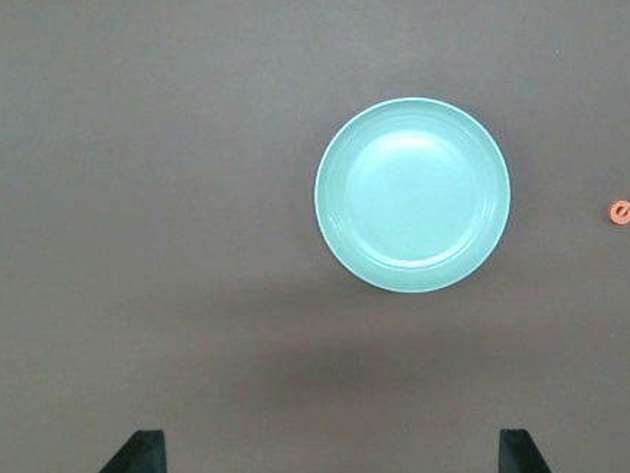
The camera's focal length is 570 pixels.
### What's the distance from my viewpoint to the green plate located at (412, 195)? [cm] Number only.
58.3

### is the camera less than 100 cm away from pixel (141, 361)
yes

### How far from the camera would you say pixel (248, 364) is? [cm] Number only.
62.7

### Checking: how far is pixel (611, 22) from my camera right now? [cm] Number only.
54.4

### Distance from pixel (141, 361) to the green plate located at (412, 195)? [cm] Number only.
34.5

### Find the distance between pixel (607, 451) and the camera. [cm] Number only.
61.0

